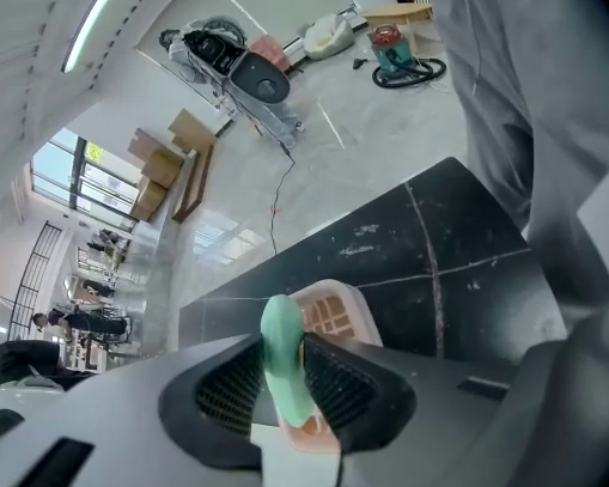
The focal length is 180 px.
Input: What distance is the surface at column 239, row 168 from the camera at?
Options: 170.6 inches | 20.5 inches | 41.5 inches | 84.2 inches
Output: 84.2 inches
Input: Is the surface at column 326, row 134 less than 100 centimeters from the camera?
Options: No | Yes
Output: No
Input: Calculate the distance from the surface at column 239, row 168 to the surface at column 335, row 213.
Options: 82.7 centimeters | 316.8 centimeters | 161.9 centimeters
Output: 161.9 centimeters
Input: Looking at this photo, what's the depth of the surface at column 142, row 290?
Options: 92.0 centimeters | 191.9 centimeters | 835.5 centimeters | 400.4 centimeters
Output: 191.9 centimeters
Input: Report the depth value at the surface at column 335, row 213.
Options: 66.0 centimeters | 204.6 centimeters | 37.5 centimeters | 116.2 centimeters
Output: 116.2 centimeters
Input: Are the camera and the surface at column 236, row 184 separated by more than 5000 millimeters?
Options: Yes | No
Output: No
